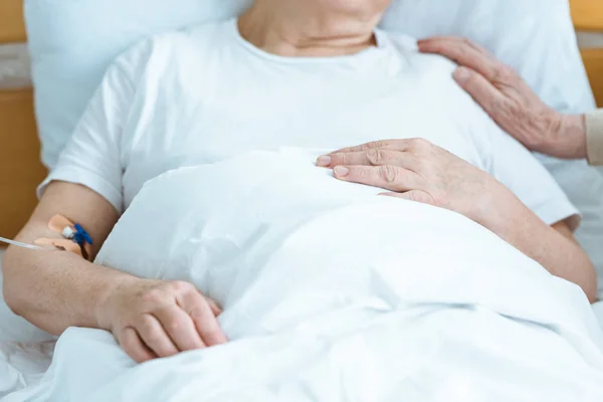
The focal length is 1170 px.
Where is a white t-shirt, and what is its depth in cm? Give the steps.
Location: (276, 113)
Edges: (87, 109), (554, 181)
Size in pixels = √((554 - 87)² + (181 - 109)²) = 473 px
Physical size ≈ 50.0 cm
Distance = focal length · physical size / size in pixels = 1170 · 50.0 / 473 = 123.7 cm
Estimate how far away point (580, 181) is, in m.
1.337
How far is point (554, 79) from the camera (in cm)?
134.4
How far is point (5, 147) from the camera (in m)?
1.459
